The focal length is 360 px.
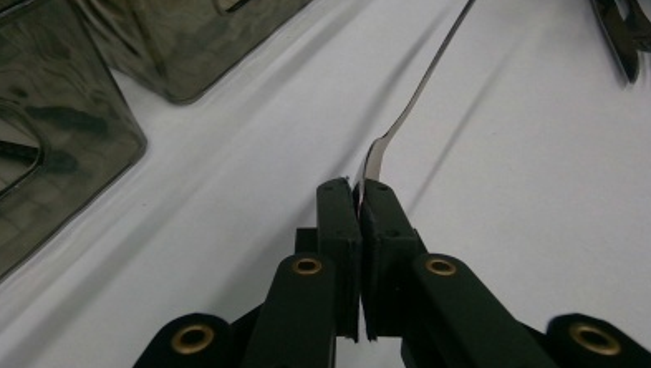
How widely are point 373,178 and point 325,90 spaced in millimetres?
58

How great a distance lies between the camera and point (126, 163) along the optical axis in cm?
15.6

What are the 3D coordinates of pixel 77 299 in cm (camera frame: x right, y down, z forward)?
(-9.2, 4.2, 13.0)

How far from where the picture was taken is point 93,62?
0.394 feet

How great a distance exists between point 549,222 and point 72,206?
202 mm

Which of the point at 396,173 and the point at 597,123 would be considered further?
the point at 597,123

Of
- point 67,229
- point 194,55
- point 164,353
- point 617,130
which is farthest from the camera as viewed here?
point 617,130

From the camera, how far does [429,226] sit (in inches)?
6.15

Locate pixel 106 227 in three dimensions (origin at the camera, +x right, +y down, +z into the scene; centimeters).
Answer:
(-8.9, 1.8, 14.5)

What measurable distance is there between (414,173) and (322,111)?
0.183 ft

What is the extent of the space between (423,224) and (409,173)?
1.03 inches

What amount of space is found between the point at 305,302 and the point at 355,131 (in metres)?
0.128

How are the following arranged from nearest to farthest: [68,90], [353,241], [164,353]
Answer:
[164,353], [353,241], [68,90]

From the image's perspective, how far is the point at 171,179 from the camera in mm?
158

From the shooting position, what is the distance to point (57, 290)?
5.15 inches

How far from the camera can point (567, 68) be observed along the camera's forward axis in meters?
0.216

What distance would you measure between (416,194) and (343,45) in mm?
103

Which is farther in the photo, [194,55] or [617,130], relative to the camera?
[617,130]

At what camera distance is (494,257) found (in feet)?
0.496

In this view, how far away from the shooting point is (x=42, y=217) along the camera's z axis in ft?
0.427

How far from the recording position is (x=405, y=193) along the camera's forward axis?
0.164 m

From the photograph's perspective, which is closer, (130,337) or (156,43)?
(130,337)

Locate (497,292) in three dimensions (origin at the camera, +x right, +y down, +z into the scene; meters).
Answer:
(0.069, 0.043, 0.144)
